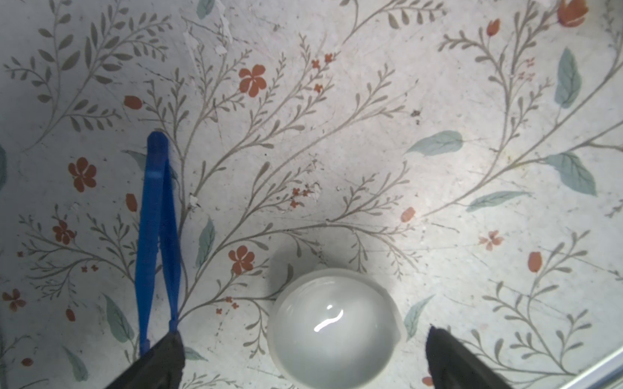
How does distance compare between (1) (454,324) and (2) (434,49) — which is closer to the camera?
(2) (434,49)

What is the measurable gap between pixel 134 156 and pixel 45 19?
0.071 m

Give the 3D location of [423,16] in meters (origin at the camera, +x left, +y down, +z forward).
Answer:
(-0.050, -0.074, 0.116)

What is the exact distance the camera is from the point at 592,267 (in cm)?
13.3

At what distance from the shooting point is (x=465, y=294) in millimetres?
138

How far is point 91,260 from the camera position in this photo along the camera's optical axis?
14.2cm

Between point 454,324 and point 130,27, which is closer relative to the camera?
point 130,27

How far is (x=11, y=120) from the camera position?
130mm

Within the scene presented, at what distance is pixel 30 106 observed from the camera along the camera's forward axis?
12.8 centimetres

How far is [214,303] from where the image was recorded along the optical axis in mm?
144

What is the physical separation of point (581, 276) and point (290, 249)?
154 mm

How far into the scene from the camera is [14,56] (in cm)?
12.4

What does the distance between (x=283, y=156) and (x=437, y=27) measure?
8.9cm

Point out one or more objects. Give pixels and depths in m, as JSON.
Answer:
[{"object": "small white dish", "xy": [334, 332], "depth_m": 0.135}]

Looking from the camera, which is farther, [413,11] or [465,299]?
[465,299]

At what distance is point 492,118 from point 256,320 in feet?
0.520

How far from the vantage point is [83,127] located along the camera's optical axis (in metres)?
0.129

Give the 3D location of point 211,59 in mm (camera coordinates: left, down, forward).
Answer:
(49, -61, 122)
